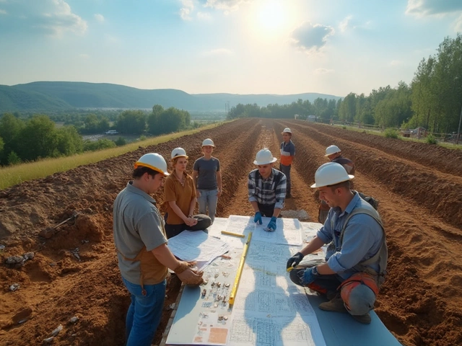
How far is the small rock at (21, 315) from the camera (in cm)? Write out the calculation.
Edges: (12, 322), (32, 309)
Actual span ≈ 31.8 cm
Span in the image = √((32 − 12)² + (322 − 309)²) = 24 px
Focal length ≈ 270 px
Depth = focal length × actual span / span in the image = 270 × 31.8 / 24 = 357.8 cm
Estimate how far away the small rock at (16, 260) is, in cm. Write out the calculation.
Edges: (5, 261), (24, 260)
Actual span ≈ 33.2 cm
Span in the image = √((24 − 5)² + (261 − 260)²) = 19 px
Depth = focal length × actual span / span in the image = 270 × 33.2 / 19 = 471.8 cm
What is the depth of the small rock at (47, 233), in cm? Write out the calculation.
Edges: (39, 236), (55, 228)
Actual span ≈ 36.7 cm
Span in the image = √((55 − 39)² + (236 − 228)²) = 18 px
Depth = focal length × actual span / span in the image = 270 × 36.7 / 18 = 550.5 cm
